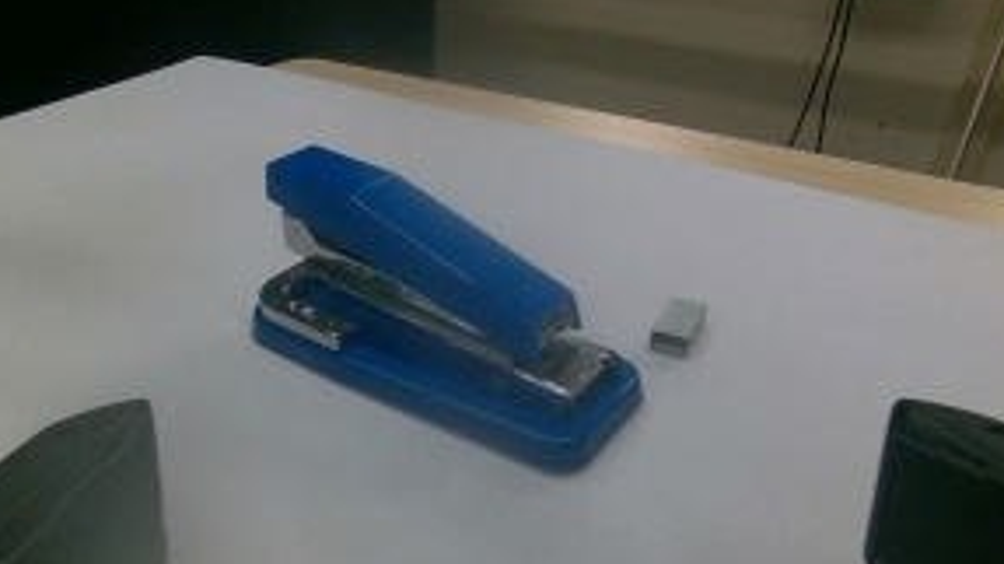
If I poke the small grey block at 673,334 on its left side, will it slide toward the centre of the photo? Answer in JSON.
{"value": "no"}

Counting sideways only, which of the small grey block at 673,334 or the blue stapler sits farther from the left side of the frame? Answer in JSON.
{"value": "the small grey block"}

